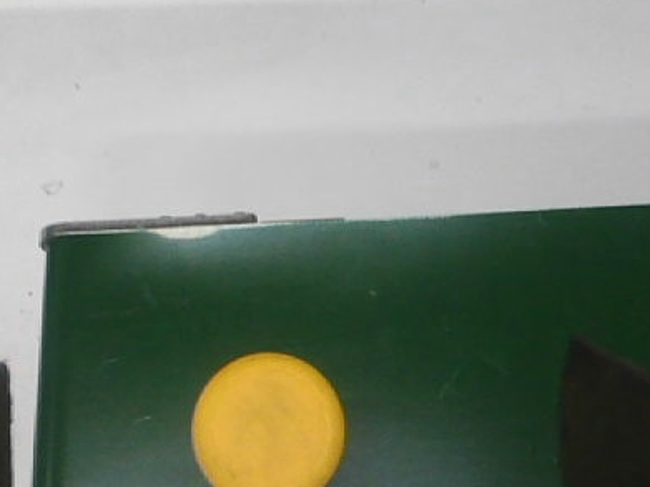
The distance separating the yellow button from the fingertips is 4.5 inches.
